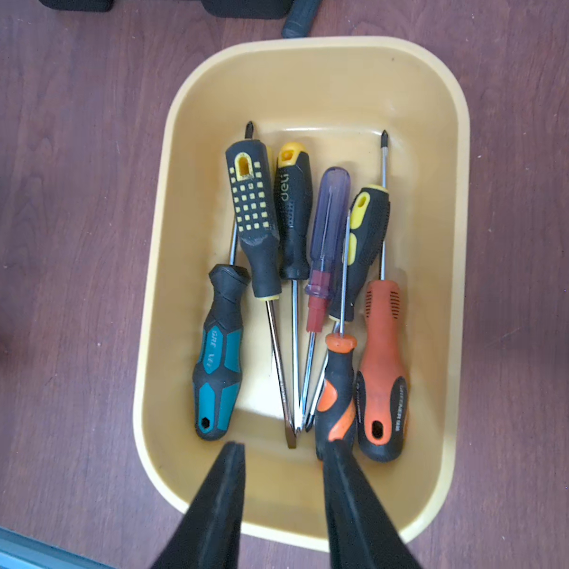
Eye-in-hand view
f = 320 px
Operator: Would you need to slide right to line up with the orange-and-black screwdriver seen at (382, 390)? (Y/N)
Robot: Y
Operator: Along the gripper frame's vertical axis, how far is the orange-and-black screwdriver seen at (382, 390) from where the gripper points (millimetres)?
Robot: down by 49
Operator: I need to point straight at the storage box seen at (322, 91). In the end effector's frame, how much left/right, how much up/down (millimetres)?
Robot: right by 21 / up by 98
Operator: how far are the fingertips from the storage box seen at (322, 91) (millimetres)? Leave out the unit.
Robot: 200
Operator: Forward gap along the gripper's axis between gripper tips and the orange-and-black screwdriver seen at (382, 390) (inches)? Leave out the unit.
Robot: 3.1
